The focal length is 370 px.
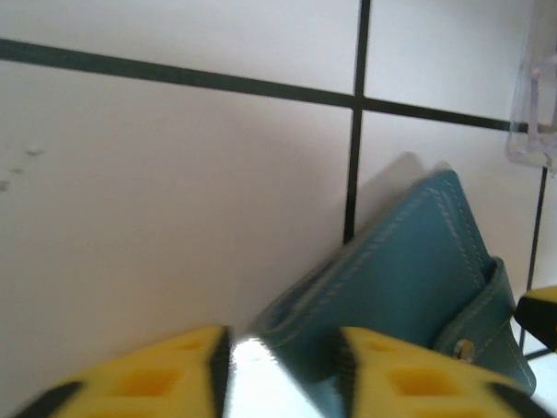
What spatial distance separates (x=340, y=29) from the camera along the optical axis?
0.100 meters

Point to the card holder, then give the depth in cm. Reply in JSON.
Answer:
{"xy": [418, 283], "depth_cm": 10.8}

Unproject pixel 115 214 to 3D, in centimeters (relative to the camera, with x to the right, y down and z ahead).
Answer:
(-3.6, 0.1, 8.1)

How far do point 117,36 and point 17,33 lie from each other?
0.018m

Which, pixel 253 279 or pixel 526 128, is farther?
pixel 526 128

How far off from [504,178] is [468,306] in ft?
0.181

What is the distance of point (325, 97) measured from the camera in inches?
3.96

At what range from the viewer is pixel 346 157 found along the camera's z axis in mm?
106

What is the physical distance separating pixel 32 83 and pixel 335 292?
8.2 cm

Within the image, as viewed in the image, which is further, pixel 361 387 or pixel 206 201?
pixel 206 201

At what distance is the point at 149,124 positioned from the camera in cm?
8.2

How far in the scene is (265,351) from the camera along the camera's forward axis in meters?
0.102

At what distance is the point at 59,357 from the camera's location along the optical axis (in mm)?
79

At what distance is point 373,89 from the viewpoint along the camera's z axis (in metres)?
0.107

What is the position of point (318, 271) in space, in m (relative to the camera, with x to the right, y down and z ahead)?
(0.011, 0.018, 0.105)

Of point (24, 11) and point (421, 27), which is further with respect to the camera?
point (421, 27)

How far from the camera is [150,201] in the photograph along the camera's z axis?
0.084 m

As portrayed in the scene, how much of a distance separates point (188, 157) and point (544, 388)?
0.200 m
